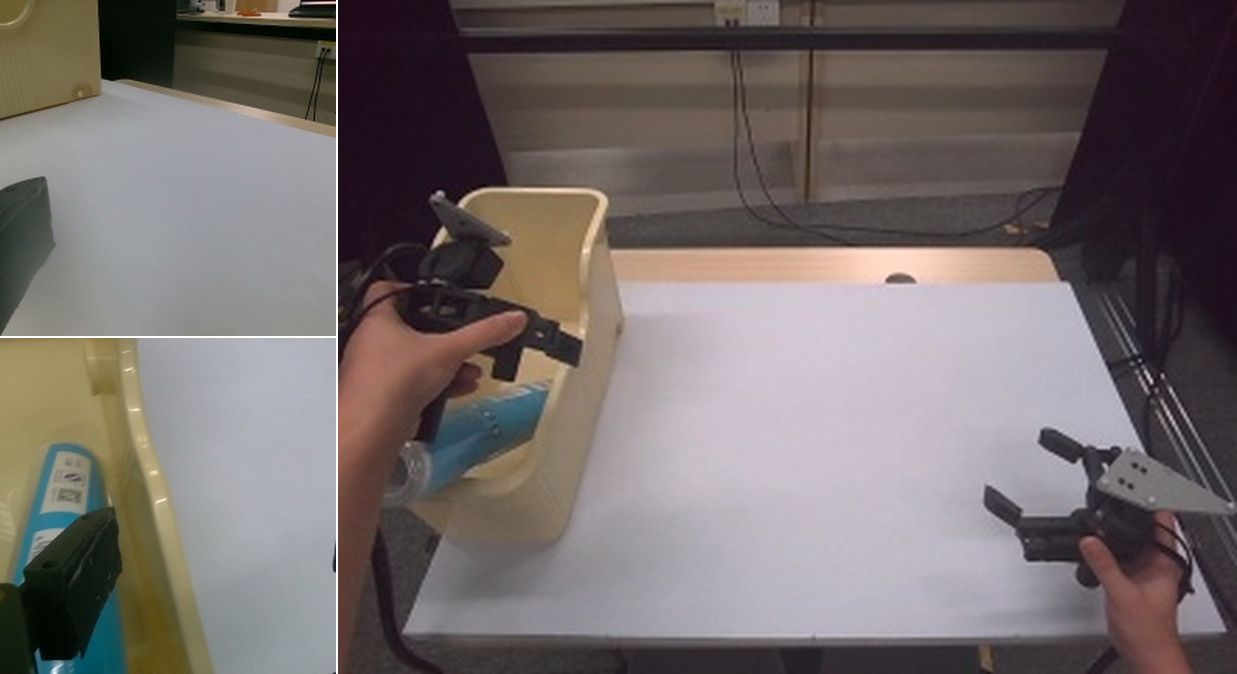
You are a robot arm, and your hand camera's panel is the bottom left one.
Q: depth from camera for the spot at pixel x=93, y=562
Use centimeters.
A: Depth: 8.1 centimeters.
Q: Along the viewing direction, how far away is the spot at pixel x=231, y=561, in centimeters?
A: The camera is 31.4 centimeters from the spot at pixel x=231, y=561.
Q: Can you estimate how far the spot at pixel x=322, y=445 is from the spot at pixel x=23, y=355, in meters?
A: approx 0.339 meters
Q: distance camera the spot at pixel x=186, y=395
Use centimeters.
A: 33.3 centimeters, roughly.
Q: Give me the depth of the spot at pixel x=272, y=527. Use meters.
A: Roughly 0.327 meters from the viewpoint.
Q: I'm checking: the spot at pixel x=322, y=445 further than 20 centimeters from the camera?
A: Yes.
